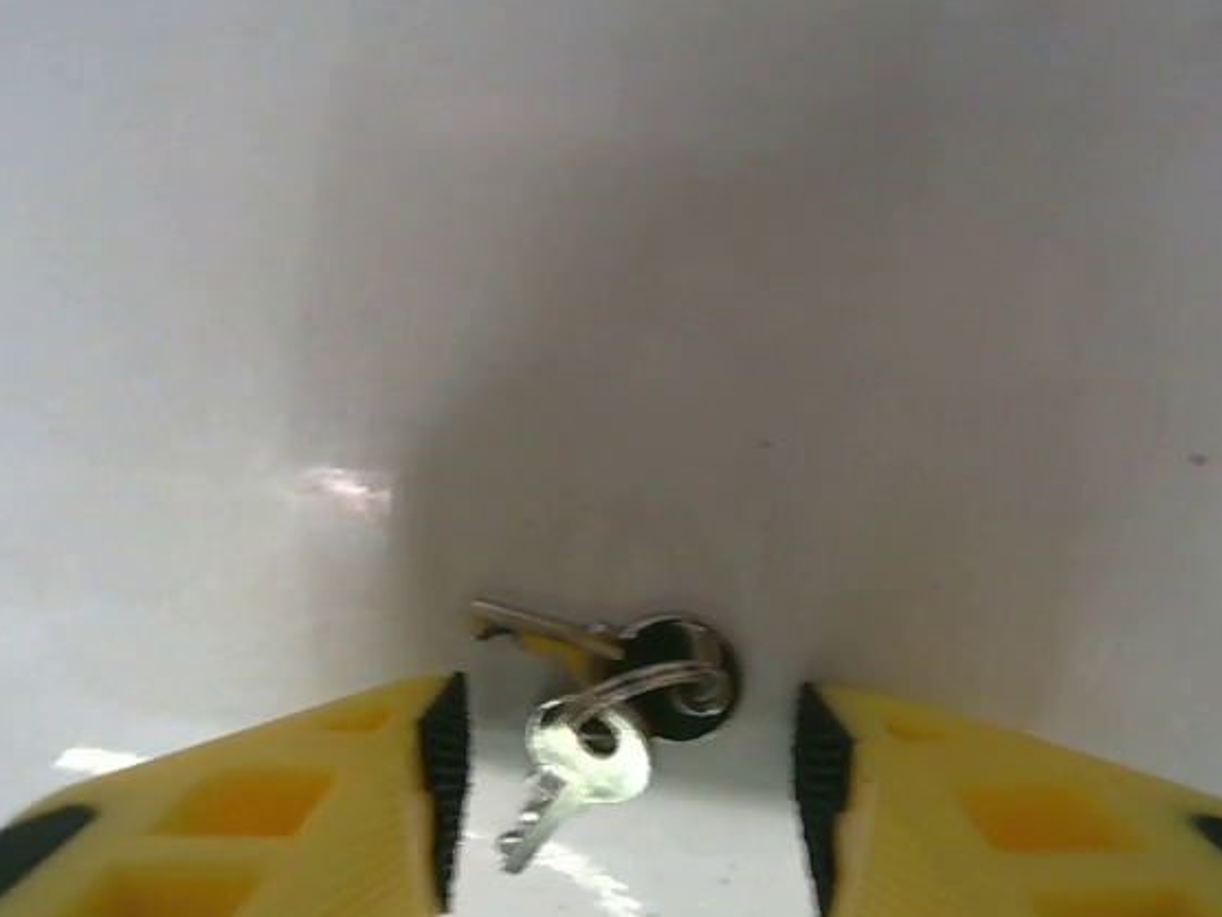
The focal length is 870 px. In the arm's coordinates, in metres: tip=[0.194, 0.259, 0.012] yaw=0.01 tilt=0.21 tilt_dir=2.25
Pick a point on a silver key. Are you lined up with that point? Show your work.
Silver key: at (572, 777)
Where the gripper would land: (636, 722)
Offset right in the picture ≈ -0.007 m
Offset up in the picture ≈ -0.008 m
Picture right, in the arm's axes = (cos(yaw), sin(yaw)) = (cos(0.01), sin(0.01)) = (1.000, 0.010)
Picture up, in the arm's axes = (-sin(yaw), cos(yaw)) = (-0.010, 1.000)
Move = offset right * picture right + offset up * picture up = -0.007 * (1.000, 0.010) + (-0.008) * (-0.010, 1.000) = (-0.007, -0.008) m
Goal = tip + move = (0.194, 0.259) + (-0.007, -0.008) = (0.187, 0.251) m
Length of the move = sqrt((-0.007)^2 + (-0.008)^2) = 0.011 m
Lined up (within 0.02 m)? 0.011 < 0.02, so yes
